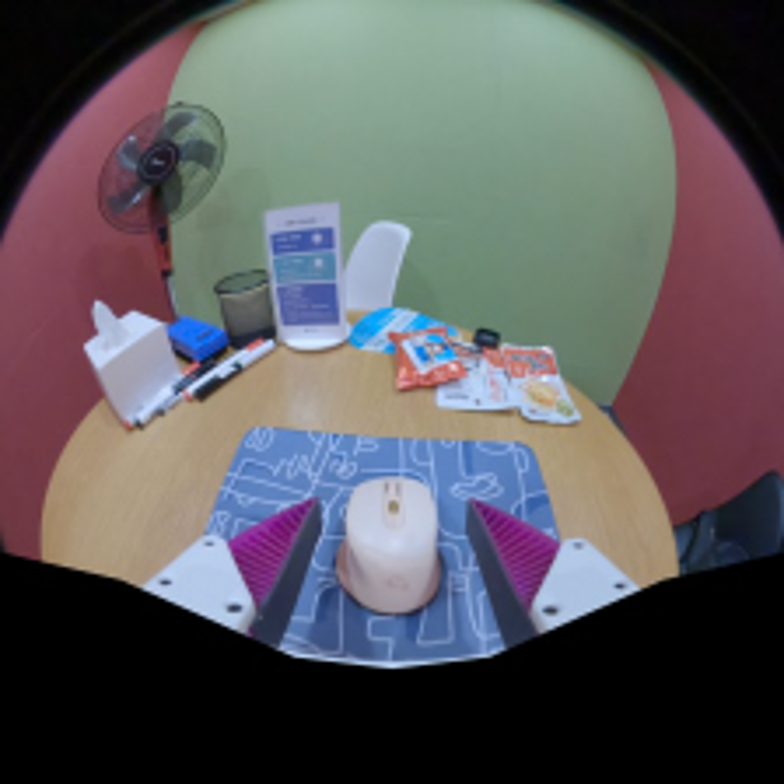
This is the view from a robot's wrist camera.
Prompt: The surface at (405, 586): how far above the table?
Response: 3.6 cm

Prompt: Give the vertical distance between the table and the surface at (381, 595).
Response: 3.0 cm

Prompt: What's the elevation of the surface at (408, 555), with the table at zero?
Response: 4.9 cm

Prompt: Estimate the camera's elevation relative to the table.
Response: 23.4 cm

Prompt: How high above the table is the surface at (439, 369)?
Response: 2.0 cm

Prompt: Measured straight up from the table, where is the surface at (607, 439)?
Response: 0.0 cm

